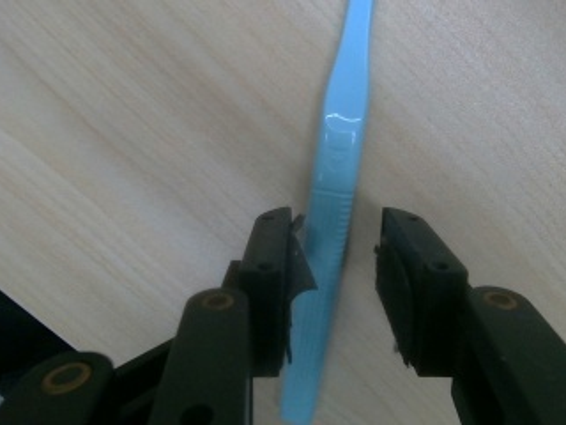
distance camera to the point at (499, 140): 4 in.
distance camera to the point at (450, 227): 5 in.
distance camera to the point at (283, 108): 5 in.
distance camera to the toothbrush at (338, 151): 4 in.
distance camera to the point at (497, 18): 4 in.
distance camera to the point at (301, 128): 5 in.
